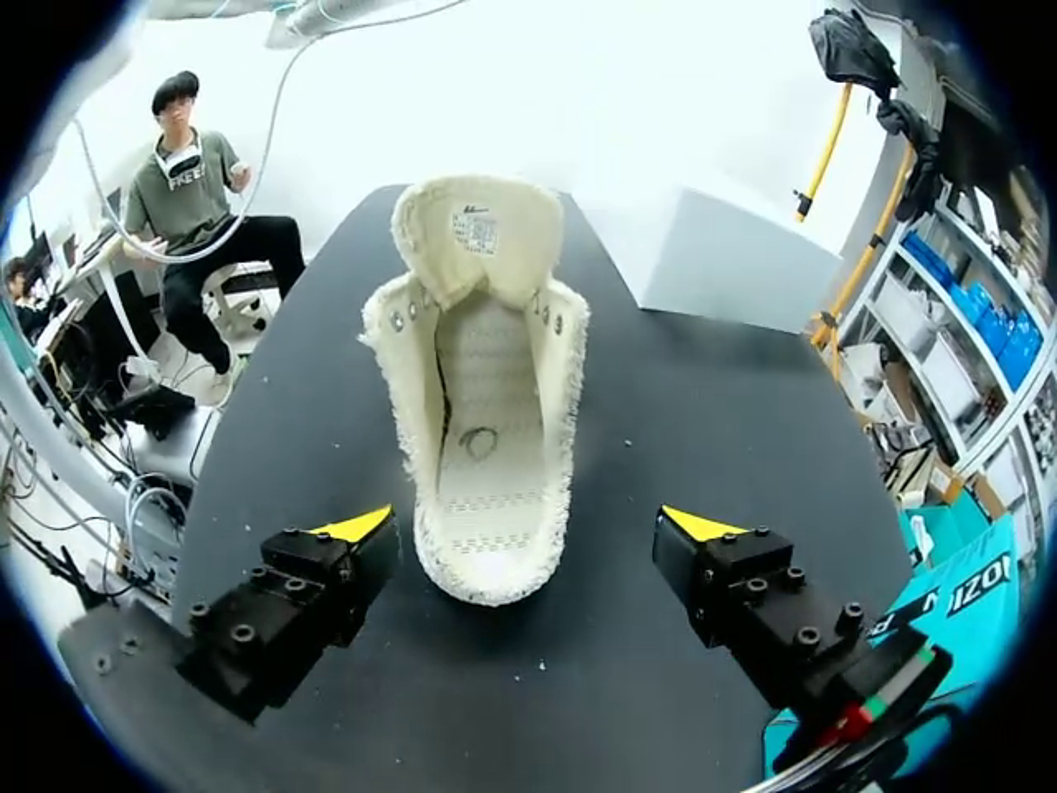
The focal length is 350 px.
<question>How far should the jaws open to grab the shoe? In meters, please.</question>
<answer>roughly 0.085 m</answer>
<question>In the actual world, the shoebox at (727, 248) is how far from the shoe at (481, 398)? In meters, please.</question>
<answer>roughly 0.287 m</answer>
